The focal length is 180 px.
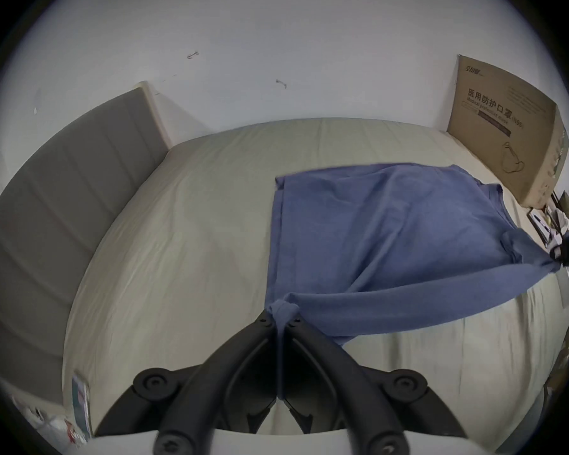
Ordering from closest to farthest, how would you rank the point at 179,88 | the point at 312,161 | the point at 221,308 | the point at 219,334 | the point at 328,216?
the point at 219,334, the point at 221,308, the point at 328,216, the point at 312,161, the point at 179,88

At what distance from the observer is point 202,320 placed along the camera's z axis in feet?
0.659

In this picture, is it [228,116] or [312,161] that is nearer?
[312,161]

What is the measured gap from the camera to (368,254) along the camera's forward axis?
0.229 m

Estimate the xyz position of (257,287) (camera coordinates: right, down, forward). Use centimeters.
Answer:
(-3.6, 8.0, 22.7)

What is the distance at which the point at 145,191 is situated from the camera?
0.463 meters

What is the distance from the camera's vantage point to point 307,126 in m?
0.600

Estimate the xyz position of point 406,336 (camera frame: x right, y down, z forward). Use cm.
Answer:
(14.9, 13.1, 15.8)

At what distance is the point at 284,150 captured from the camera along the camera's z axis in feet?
1.568

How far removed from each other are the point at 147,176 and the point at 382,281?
2.625 ft

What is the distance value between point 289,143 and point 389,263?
439 mm

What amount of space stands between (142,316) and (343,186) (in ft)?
1.372

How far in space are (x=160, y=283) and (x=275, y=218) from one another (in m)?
0.225

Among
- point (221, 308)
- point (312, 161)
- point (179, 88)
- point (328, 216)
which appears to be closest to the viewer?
point (221, 308)

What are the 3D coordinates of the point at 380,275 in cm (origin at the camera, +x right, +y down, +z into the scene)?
(12.3, 6.1, 20.5)

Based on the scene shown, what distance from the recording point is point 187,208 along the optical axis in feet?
1.174

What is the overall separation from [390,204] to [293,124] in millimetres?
526

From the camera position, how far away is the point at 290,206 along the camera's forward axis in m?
0.312

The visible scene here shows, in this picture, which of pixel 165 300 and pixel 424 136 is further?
pixel 424 136

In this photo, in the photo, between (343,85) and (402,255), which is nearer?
(402,255)

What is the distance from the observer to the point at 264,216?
312mm

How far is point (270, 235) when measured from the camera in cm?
27.9

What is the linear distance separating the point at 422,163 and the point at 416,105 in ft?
1.687
